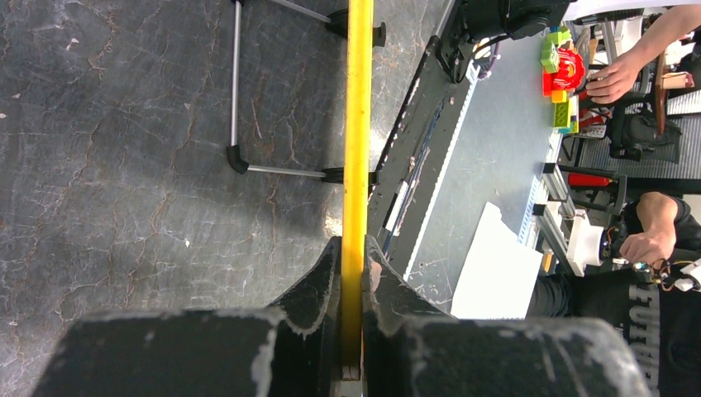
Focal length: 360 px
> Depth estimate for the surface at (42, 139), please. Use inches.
8.5 inches
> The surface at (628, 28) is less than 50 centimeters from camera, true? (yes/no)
No
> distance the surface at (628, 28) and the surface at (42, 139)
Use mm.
1599 millimeters
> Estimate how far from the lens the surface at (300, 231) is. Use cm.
35.9 centimeters
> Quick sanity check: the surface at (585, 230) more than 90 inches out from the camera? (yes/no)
No
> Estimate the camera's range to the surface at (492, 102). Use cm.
63.9 centimeters
